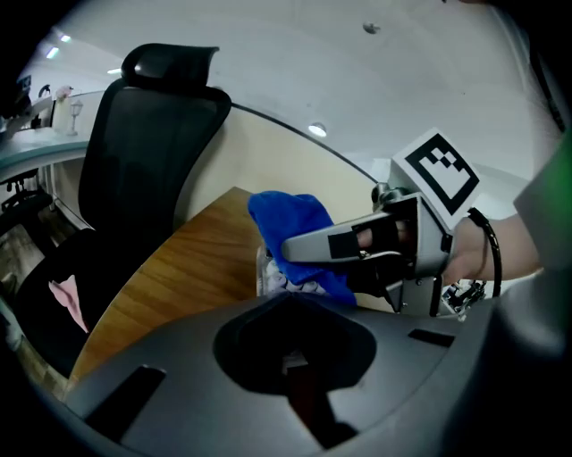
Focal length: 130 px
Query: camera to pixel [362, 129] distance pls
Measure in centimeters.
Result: About 48.6 centimeters from the camera.
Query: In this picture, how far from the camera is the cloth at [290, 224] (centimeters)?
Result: Maybe 13.8 centimeters.
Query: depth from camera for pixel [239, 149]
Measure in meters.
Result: It's 0.414 meters away.
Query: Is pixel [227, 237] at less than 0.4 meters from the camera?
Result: Yes.
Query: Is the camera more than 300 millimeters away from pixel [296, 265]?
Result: No.
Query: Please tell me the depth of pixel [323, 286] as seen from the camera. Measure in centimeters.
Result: That's 11.8 centimeters.
